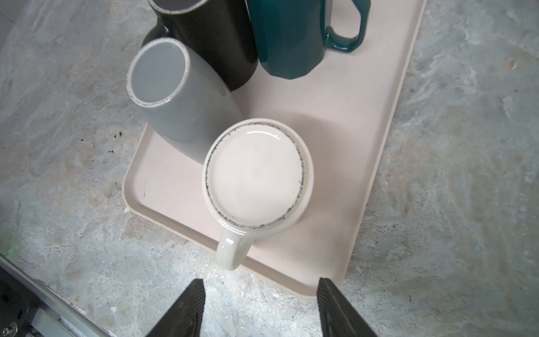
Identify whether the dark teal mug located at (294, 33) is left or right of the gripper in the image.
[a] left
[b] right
b
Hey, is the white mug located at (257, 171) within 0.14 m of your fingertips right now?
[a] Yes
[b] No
a
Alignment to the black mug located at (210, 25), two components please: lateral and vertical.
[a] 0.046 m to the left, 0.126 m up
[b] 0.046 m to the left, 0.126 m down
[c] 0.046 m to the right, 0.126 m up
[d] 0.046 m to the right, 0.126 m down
a
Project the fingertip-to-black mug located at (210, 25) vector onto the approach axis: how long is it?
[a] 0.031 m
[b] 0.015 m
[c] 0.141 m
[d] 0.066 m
c
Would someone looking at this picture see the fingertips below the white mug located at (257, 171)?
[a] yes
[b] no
a
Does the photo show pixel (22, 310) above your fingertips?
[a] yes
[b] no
b
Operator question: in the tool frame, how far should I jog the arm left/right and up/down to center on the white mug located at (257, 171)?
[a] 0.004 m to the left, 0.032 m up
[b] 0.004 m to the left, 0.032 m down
a
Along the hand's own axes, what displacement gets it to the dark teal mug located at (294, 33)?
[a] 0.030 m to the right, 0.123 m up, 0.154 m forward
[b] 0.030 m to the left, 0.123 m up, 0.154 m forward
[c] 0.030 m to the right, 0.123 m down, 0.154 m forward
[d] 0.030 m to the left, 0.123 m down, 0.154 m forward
a
